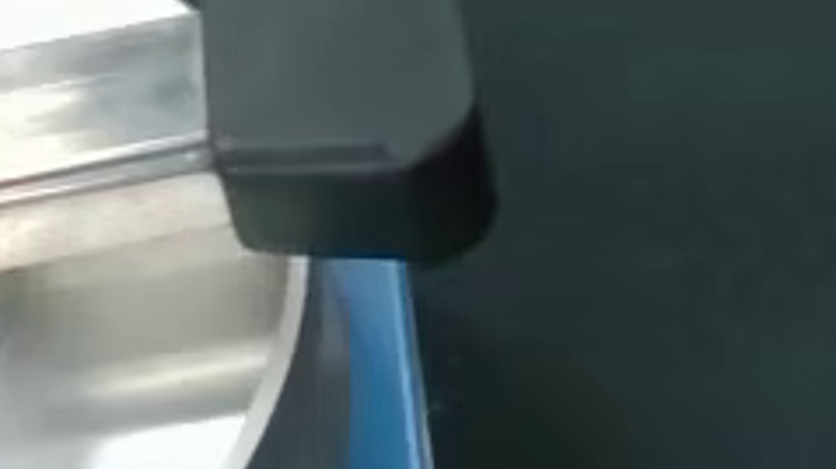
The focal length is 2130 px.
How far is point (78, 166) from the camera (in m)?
0.241
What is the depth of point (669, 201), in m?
0.379
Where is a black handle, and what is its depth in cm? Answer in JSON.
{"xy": [341, 82], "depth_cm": 23.8}
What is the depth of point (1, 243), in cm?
24.5
